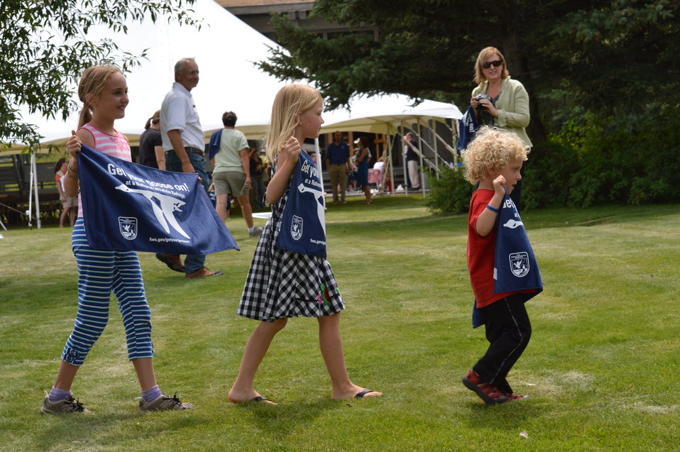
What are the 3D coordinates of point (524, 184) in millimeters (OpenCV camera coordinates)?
(3389, -771, 15375)

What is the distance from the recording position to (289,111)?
409cm

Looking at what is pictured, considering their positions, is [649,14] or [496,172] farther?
[649,14]

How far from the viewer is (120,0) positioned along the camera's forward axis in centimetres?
983

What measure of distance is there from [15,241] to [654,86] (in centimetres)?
1239

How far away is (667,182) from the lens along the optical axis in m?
13.8

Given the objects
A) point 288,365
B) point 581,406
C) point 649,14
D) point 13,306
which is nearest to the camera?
point 581,406

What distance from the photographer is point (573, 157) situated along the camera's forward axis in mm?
15516

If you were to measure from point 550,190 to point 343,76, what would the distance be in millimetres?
4341

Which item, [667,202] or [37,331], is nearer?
[37,331]

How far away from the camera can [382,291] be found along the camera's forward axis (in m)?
7.31

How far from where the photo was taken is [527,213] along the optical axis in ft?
48.6

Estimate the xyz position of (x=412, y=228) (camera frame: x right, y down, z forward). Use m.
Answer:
(1.24, 0.04, 14.23)

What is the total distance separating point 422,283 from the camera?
754 centimetres

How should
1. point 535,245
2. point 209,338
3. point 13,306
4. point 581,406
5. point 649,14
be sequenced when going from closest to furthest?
point 581,406
point 209,338
point 13,306
point 535,245
point 649,14

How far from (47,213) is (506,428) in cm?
2324

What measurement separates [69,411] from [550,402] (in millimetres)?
2267

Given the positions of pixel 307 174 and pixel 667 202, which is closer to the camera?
pixel 307 174

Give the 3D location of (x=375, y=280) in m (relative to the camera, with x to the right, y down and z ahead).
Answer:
(0.34, 0.52, 7.97)

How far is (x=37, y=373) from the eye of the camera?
194 inches

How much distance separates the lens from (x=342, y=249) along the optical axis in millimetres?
11219

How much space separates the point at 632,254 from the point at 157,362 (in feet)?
16.8

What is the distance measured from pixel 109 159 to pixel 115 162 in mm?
36
